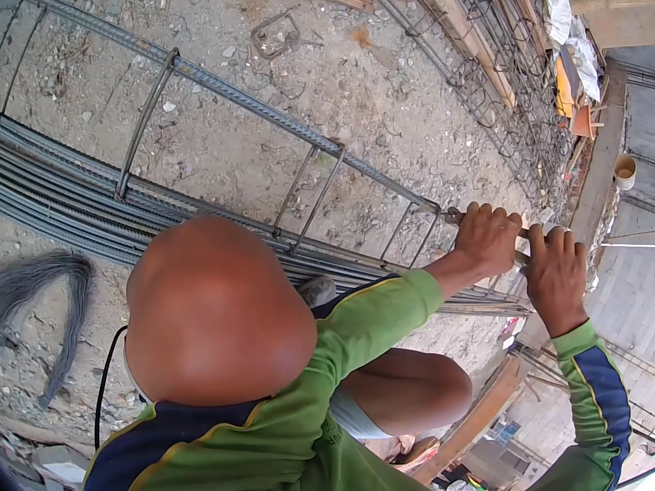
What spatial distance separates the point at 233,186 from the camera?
0.527 m

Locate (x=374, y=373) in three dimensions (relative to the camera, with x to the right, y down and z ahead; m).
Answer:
(0.072, 0.217, 0.454)

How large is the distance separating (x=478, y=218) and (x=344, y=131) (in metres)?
0.374

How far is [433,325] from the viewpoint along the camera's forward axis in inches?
44.19

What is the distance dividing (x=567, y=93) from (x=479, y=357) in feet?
5.771

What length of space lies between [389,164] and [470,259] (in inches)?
17.21

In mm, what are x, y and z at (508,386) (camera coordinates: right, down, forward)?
(1437, 1259, 1899)

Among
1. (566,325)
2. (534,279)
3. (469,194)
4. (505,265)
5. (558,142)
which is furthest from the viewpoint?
(558,142)

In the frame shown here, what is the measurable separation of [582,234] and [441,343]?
1605mm

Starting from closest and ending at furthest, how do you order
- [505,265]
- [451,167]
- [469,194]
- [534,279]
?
[534,279]
[505,265]
[451,167]
[469,194]

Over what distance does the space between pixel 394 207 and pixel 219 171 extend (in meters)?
0.486

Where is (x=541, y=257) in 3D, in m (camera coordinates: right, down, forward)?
(0.284, 0.027, 0.315)

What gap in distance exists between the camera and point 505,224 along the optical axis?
0.354 m

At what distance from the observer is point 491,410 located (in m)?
1.951

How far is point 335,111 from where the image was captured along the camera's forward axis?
59.1 centimetres

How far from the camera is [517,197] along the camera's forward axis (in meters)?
1.189

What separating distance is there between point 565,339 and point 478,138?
2.814 ft

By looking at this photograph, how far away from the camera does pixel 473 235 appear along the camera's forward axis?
0.376 m

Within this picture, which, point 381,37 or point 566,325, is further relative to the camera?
point 381,37

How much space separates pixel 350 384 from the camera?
45.0 cm

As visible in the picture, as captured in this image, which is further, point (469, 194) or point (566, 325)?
point (469, 194)

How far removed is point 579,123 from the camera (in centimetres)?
116.8

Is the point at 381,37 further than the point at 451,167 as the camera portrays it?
No
